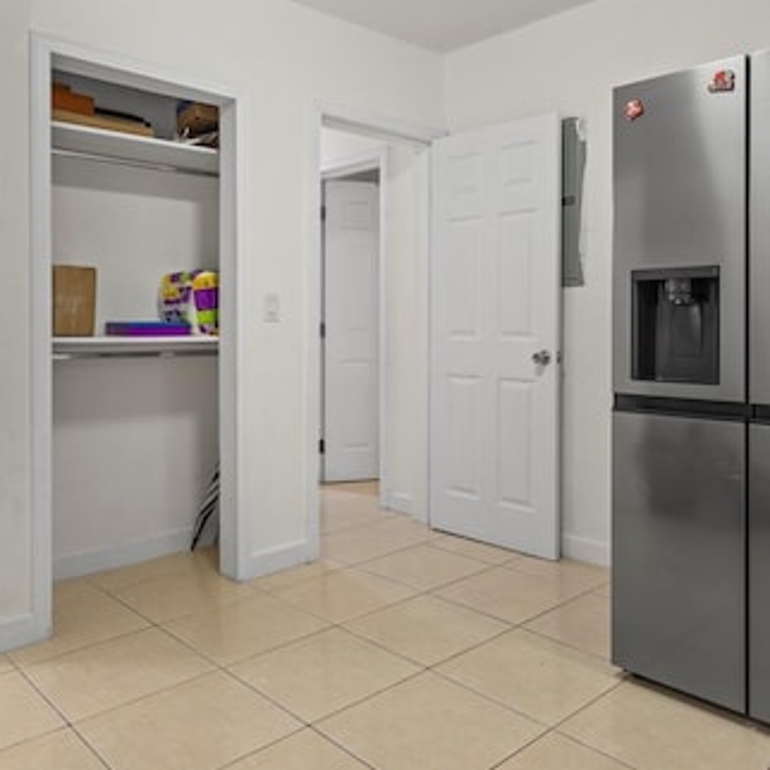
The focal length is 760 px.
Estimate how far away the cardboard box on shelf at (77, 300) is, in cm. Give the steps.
Endpoints: (74, 264), (74, 337)
Physical size ≈ 30.5 cm
Size in pixels = 337 - 264 = 73 px
Distance from the camera = focal length × physical size / size in pixels = 760 × 30.5 / 73 = 317.5 cm
